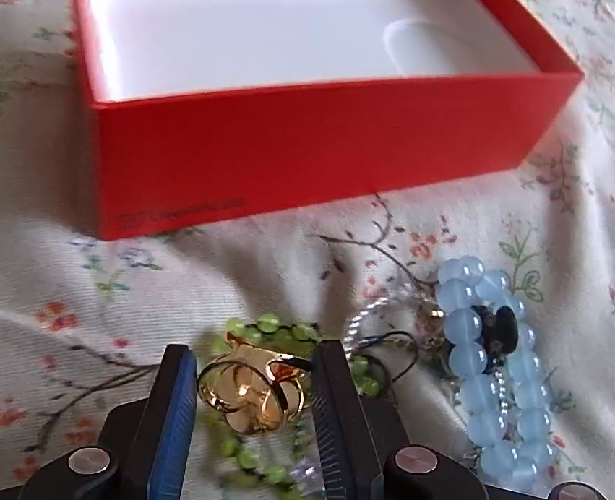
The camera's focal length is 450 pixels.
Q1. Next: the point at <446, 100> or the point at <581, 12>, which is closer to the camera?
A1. The point at <446, 100> is nearer.

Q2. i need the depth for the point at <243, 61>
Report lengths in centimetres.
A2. 16.4 cm from the camera.

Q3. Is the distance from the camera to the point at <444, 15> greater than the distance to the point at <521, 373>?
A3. Yes.

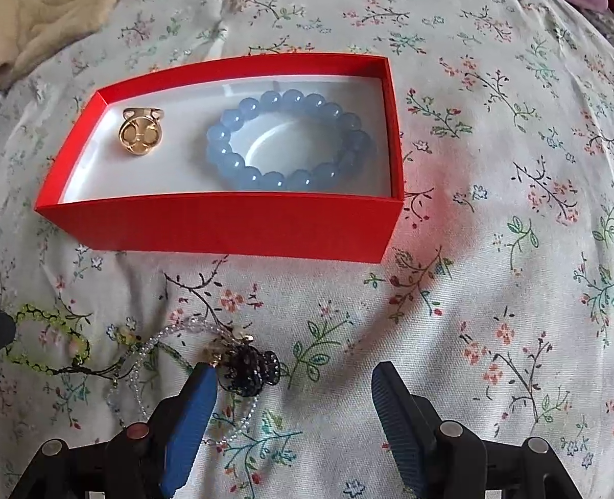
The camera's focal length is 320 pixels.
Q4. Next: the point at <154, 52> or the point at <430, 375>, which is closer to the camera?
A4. The point at <430, 375> is nearer.

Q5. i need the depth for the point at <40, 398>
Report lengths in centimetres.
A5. 13.3 cm from the camera.

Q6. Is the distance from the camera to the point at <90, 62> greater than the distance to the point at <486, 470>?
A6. Yes.

